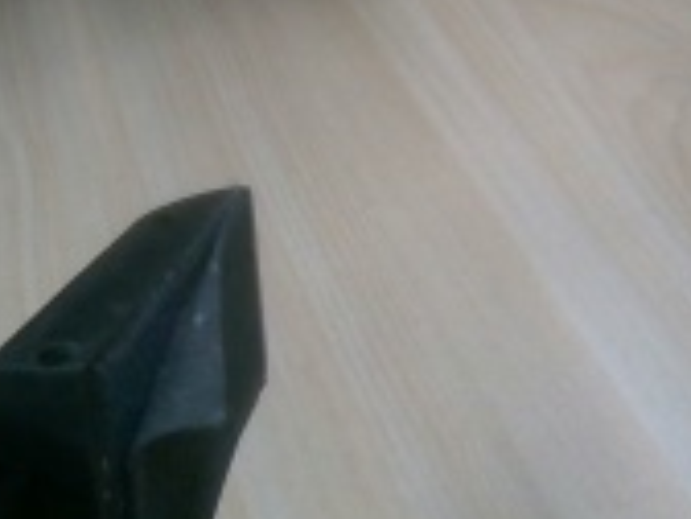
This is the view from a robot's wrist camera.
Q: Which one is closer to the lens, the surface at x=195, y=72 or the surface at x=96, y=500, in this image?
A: the surface at x=96, y=500
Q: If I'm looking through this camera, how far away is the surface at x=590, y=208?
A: 22.6 cm
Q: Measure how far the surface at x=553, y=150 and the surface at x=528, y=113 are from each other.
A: 1.7 cm
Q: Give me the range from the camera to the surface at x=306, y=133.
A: 26.3 cm
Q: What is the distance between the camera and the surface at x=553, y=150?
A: 24.2 cm
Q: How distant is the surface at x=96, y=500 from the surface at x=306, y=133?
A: 20.0 cm
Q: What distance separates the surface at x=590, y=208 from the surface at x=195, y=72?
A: 13.6 cm
